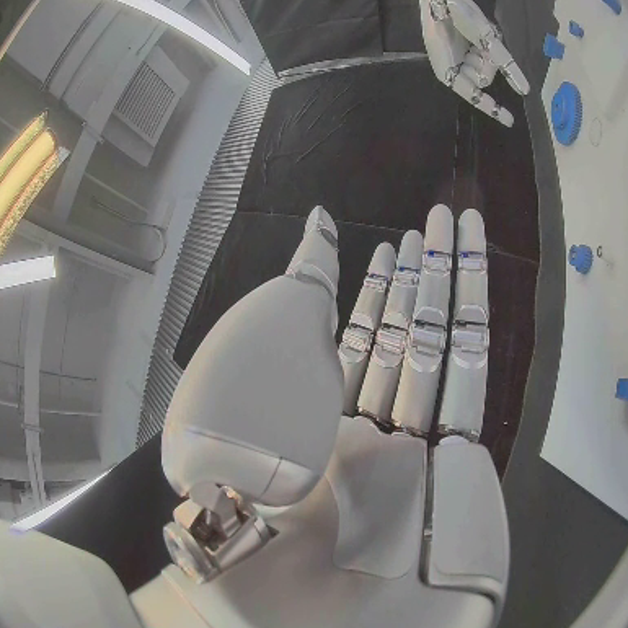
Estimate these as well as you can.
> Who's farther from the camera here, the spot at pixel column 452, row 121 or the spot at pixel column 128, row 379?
The spot at pixel column 128, row 379, by depth.
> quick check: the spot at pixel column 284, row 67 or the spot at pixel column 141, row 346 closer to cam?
The spot at pixel column 284, row 67 is nearer.
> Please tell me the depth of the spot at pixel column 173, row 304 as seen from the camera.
The depth is 1.28 m.
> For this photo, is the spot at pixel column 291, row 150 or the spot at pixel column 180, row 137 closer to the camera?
It's the spot at pixel column 291, row 150.
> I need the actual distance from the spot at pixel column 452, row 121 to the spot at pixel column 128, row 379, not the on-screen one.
I get 2.54 m.
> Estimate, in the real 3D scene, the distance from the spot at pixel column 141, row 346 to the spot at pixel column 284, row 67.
I'd say 1.92 m.
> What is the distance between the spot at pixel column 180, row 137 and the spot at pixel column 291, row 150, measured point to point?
I'd say 1.44 m.
